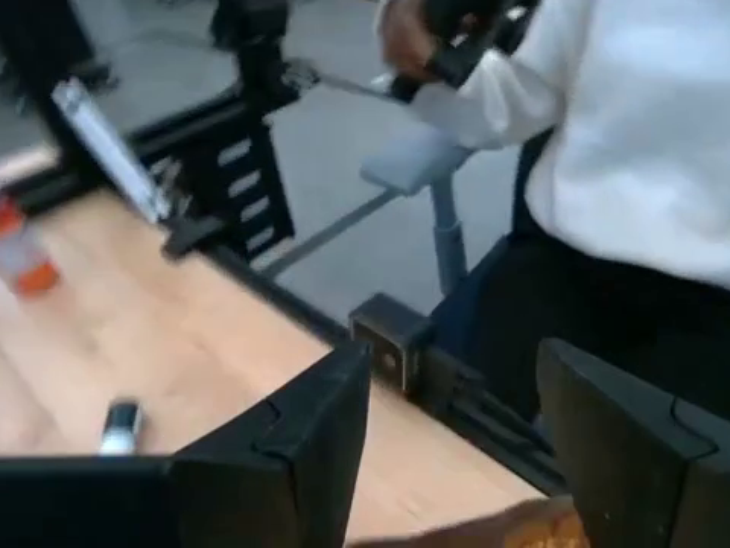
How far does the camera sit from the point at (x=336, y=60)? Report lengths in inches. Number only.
130
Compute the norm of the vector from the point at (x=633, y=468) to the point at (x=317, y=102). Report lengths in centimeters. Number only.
305
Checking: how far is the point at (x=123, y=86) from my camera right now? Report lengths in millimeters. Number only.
3425
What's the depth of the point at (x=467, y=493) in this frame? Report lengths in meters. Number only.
0.25
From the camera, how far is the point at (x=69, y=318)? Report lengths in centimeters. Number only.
41
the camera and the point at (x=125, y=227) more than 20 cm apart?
yes
